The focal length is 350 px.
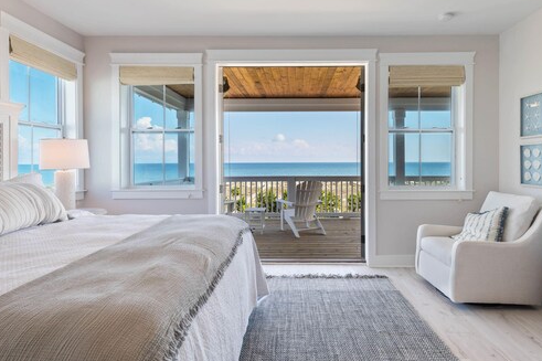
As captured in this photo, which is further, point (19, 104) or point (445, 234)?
point (445, 234)

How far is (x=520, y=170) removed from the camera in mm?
3341

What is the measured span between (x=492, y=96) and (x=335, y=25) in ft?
6.06

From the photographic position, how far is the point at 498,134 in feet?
12.0

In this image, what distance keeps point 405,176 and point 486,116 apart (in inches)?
40.6

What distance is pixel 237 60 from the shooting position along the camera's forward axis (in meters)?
3.62

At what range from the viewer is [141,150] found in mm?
3867

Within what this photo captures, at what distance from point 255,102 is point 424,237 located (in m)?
4.94

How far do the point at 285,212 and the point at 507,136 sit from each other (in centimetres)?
324

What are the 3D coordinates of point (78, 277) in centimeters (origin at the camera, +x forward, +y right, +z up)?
(120, -64, -32)

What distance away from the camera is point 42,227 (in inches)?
82.1

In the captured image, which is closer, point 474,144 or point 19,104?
point 19,104

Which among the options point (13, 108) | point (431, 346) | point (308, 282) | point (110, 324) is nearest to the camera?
point (110, 324)

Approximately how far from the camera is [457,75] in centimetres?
362

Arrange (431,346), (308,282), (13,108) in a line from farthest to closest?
(308,282)
(13,108)
(431,346)

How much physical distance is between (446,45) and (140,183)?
3619 mm

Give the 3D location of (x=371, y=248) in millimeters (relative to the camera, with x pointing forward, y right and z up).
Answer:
(3779, 1074, -725)

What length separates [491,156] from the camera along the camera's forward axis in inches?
145

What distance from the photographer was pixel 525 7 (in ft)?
9.63

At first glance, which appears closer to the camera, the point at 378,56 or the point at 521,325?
the point at 521,325

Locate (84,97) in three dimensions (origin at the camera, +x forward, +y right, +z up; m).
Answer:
(3.70, -1.98, 0.89)

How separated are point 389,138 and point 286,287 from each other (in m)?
1.90

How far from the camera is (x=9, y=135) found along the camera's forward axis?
107 inches
